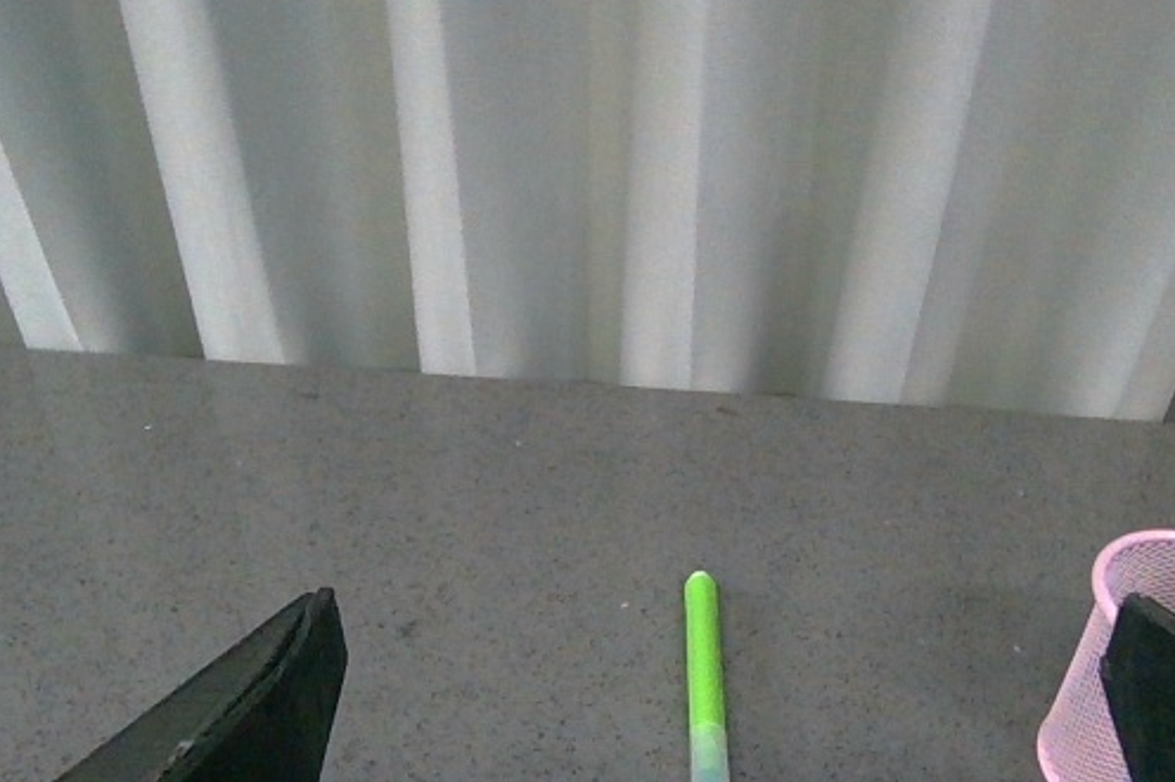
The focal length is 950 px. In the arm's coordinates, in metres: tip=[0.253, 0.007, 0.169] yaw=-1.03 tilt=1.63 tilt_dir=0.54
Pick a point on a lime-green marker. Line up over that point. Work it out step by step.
Lime-green marker: pixel (702, 598)
Spot straight below the gripper: below the picture
Error right in the picture ≈ 0.033 m
Error up in the picture ≈ 0.299 m
Picture right, in the arm's axes = (cos(yaw), sin(yaw)) = (cos(-1.03), sin(-1.03)) = (0.515, -0.857)
Picture up, in the arm's axes = (-sin(yaw), cos(yaw)) = (0.857, 0.515)
Move = error right × picture right + error up × picture up = 0.033 × (0.515, -0.857) + 0.299 × (0.857, 0.515) = (0.273, 0.126) m
New position = tip + move = (0.253, 0.007) + (0.273, 0.126) = (0.526, 0.133) m
Distance to move = √(0.273² + 0.126²) = 0.301 m
Lined up before moving (within 0.02 m)? 0.301 ≥ 0.02, so no
